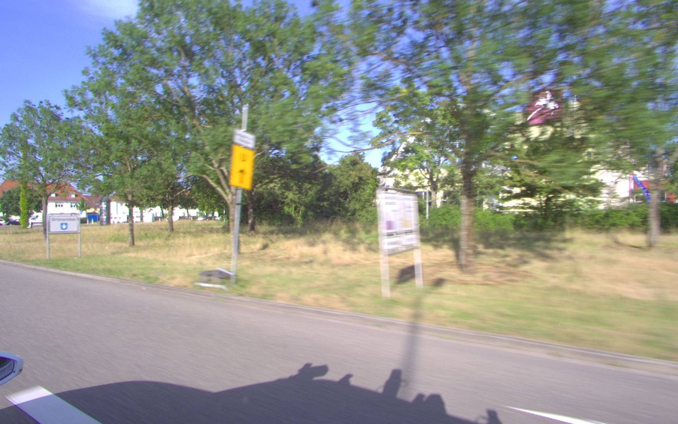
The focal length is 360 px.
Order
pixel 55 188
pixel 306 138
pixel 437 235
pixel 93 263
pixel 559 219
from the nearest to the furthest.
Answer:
pixel 306 138, pixel 93 263, pixel 437 235, pixel 559 219, pixel 55 188

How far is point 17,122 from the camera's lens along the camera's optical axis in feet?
77.5

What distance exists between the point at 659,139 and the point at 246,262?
423 inches

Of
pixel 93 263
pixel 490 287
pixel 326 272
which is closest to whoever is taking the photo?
pixel 490 287

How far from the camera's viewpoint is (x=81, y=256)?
1295 centimetres

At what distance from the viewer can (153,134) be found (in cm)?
1626

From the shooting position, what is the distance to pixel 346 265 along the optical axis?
451 inches

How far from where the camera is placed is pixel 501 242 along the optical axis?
15.3m

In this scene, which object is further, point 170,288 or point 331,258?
point 331,258

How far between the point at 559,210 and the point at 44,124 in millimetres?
34742

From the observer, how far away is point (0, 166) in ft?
84.7

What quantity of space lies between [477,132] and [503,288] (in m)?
3.33

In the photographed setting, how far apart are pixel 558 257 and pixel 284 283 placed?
869 cm

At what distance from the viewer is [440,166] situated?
103 ft

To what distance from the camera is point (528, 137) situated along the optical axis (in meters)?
9.30

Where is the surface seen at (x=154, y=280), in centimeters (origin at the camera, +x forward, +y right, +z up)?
(852, -445, -159)

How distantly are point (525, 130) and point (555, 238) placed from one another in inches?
297

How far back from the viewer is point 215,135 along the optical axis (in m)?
10.8

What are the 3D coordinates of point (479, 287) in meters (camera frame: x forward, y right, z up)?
(7.56, 3.00, -1.56)

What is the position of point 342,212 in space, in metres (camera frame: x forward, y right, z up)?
(34.65, 0.29, -0.03)

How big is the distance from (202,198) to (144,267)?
64.7ft

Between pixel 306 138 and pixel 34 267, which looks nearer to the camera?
pixel 306 138
